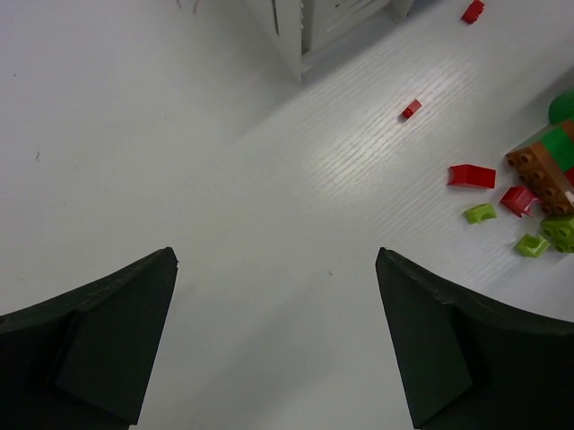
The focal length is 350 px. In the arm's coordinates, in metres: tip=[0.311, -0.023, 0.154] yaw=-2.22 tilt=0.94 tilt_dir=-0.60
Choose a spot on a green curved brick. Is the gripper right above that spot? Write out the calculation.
Green curved brick: at (482, 212)
Where the gripper would land: (294, 249)
Error right in the image ≈ 0.153 m
Error up in the image ≈ 0.028 m
Image right, in the arm's axes = (cos(yaw), sin(yaw)) = (cos(-2.22), sin(-2.22)) = (-0.605, -0.797)
Image up, in the arm's axes = (-sin(yaw), cos(yaw)) = (0.797, -0.605)
Move = error right × image right + error up × image up = 0.153 × (-0.605, -0.797) + 0.028 × (0.797, -0.605) = (-0.070, -0.139) m
Goal = tip + move = (0.311, -0.023) + (-0.070, -0.139) = (0.241, -0.162) m
Length of the move = √((-0.070)² + (-0.139)²) = 0.156 m
Lined up (within 0.02 m)? 0.156 ≥ 0.02, so no
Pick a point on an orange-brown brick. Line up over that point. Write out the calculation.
Orange-brown brick: at (539, 170)
Where the gripper would land: (294, 249)
Error right in the image ≈ 0.193 m
Error up in the image ≈ 0.060 m
Image right, in the arm's axes = (cos(yaw), sin(yaw)) = (cos(-2.22), sin(-2.22)) = (-0.605, -0.797)
Image up, in the arm's axes = (-sin(yaw), cos(yaw)) = (0.797, -0.605)
Move = error right × image right + error up × image up = 0.193 × (-0.605, -0.797) + 0.060 × (0.797, -0.605) = (-0.069, -0.190) m
Goal = tip + move = (0.311, -0.023) + (-0.069, -0.190) = (0.242, -0.213) m
Length of the move = √((-0.069)² + (-0.190)²) = 0.202 m
Lined up before moving (within 0.02 m)? 0.202 ≥ 0.02, so no
